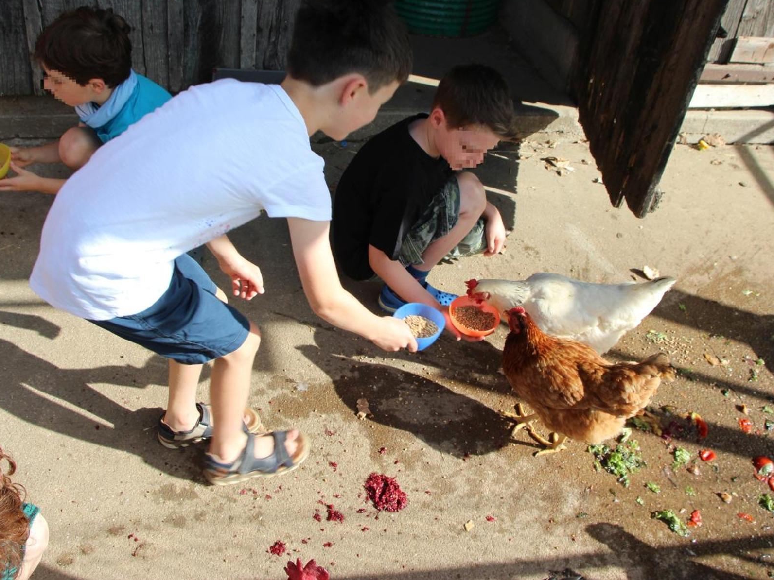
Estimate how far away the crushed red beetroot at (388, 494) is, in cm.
287.1
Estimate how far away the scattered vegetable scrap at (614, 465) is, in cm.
313.1
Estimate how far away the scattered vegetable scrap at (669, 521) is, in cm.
290.6
